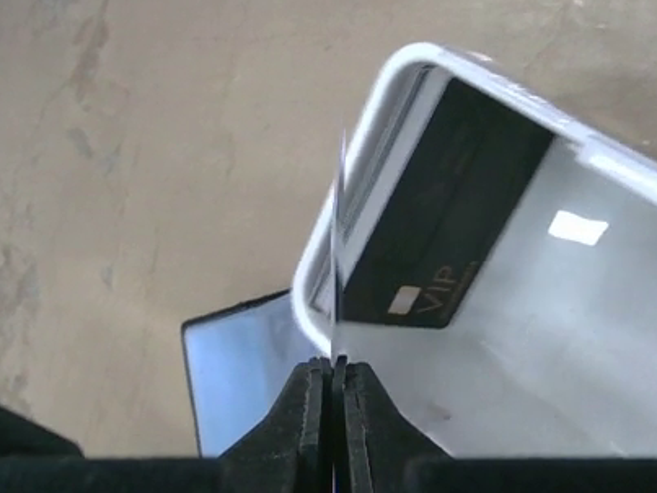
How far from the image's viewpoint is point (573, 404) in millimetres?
230

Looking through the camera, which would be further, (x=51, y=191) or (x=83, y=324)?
(x=51, y=191)

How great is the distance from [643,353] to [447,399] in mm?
75

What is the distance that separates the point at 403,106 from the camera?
205 mm

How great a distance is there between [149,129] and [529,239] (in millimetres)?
250

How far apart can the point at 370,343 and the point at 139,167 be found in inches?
8.82

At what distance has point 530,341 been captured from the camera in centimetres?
24.1

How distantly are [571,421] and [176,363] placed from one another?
8.91 inches

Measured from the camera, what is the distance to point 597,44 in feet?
0.732

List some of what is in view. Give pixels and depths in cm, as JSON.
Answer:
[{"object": "white tray", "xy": [620, 159], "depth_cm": 15.6}, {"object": "black VIP card", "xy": [442, 227], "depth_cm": 23.0}]

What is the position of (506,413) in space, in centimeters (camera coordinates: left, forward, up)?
(-6.2, 24.8, -5.8)

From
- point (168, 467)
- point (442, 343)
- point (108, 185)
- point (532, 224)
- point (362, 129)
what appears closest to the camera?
point (168, 467)

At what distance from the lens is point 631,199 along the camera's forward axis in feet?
0.709

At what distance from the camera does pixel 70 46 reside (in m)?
0.480

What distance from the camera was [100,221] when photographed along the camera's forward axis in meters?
0.449

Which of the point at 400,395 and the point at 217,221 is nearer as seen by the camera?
the point at 400,395

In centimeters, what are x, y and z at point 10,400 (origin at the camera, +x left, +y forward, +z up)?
(24.2, 54.7, -11.7)

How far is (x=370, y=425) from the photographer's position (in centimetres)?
10.3
